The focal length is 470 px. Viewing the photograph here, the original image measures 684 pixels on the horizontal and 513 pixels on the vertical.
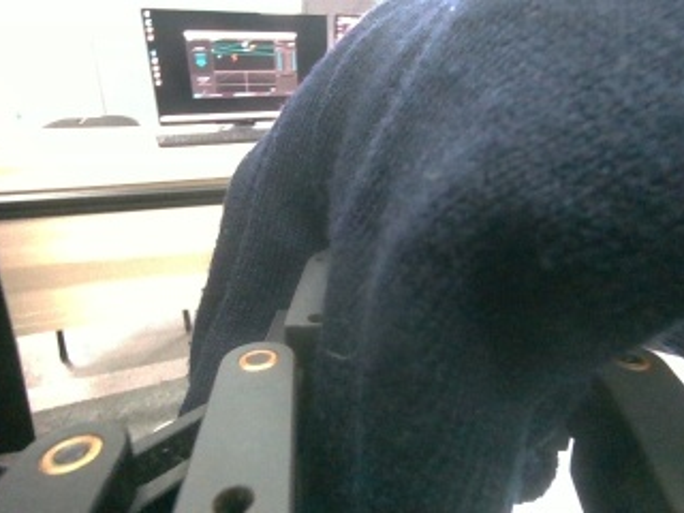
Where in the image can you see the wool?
(561,214)

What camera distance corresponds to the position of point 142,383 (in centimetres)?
157.9

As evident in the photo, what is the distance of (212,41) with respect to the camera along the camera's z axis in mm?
1582

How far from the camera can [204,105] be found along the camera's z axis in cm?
165.1

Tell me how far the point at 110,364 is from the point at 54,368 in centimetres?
17.8

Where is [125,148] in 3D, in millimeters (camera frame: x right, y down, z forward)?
(-631, -316, 1395)

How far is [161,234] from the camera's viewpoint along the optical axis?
4.653ft

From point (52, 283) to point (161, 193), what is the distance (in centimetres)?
60.9

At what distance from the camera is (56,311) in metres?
1.40

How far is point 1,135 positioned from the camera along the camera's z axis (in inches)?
61.02

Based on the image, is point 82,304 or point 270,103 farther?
point 270,103

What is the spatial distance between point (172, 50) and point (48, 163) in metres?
0.58

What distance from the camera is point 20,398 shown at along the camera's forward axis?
1127mm

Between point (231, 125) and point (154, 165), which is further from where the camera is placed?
point (231, 125)

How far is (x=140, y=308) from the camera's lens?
1.49 metres

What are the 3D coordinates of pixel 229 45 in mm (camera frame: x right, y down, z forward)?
(-379, -718, 1603)

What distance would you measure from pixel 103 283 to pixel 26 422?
0.42m
